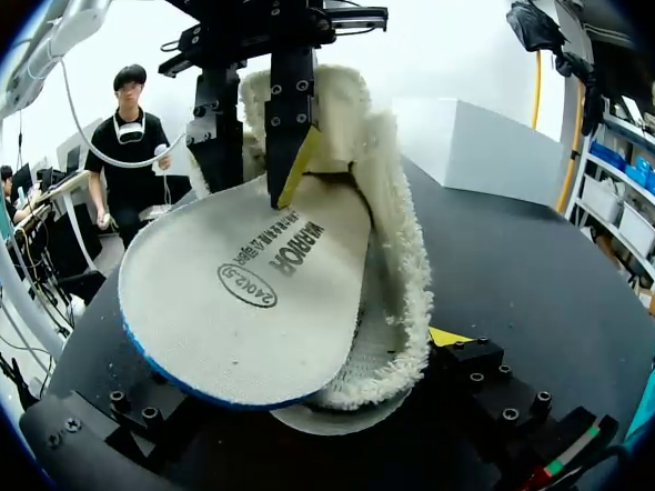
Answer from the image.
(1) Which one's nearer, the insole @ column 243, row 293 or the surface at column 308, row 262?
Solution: insole @ column 243, row 293
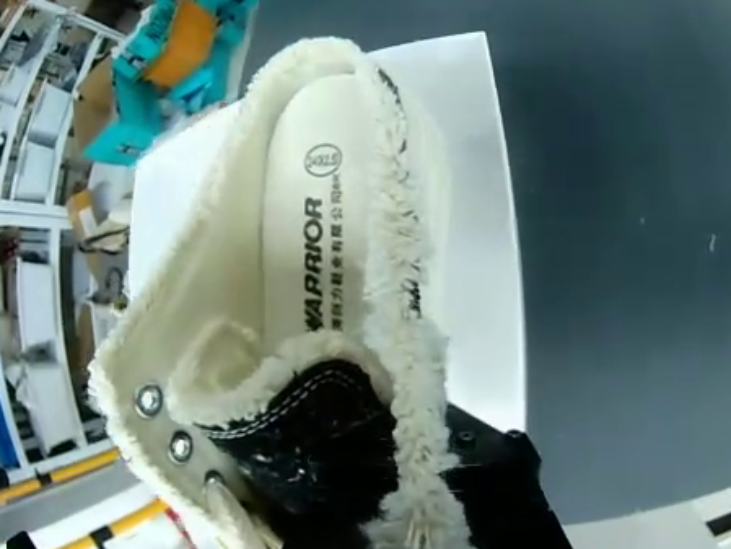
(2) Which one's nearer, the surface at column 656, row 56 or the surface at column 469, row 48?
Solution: surface at column 469, row 48
